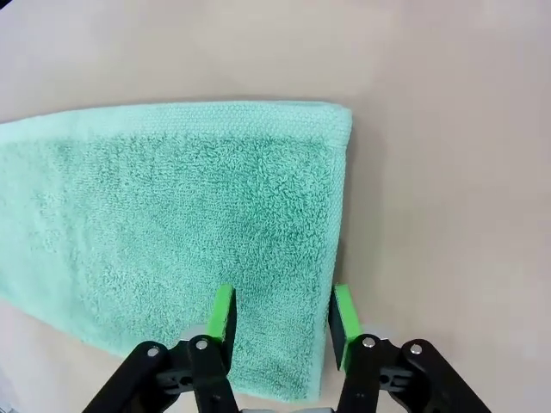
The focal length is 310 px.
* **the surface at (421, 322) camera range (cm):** 15.4
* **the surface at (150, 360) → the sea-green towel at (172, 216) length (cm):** 8.9
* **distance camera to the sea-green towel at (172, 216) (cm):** 16.3
